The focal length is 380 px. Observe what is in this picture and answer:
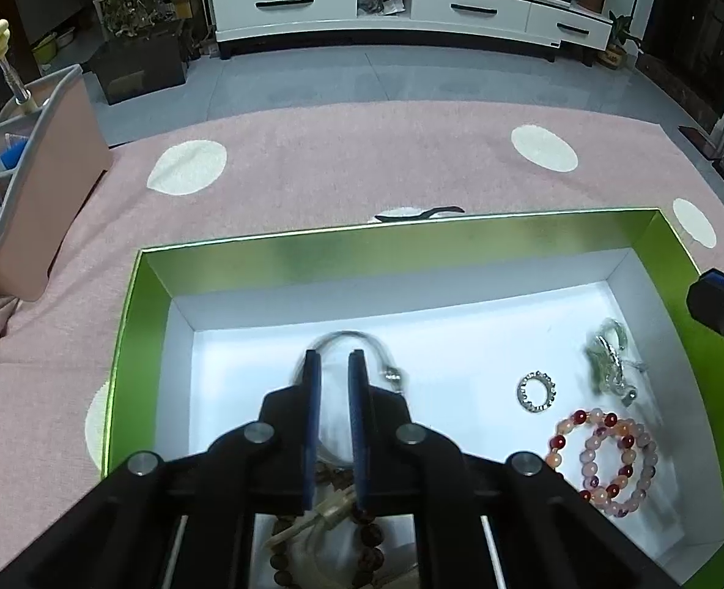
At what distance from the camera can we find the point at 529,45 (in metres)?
1.465

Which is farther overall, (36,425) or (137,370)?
(36,425)

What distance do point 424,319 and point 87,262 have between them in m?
0.232

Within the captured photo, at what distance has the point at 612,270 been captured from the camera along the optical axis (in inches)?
8.37

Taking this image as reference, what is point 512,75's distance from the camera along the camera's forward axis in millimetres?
1364

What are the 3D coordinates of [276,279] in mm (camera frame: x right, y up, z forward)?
(-37, 6, 162)

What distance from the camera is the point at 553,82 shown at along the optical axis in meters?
1.383

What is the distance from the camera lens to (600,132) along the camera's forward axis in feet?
1.114

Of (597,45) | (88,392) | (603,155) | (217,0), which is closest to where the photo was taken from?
(88,392)

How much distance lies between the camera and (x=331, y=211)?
0.821ft

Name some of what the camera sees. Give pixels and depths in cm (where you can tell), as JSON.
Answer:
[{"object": "ring", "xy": [536, 392]}, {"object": "bangle", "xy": [378, 348]}, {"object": "green box", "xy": [120, 343], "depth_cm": 11.2}]

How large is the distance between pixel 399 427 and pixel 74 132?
0.314m

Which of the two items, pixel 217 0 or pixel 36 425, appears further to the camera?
pixel 217 0

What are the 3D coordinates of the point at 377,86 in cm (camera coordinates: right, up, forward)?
(6.8, 74.5, 120.6)

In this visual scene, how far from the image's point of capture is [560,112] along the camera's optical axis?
34.9 cm

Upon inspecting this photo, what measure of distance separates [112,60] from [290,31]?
2.468 ft

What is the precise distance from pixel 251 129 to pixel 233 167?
0.051m

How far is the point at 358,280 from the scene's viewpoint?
0.172 m
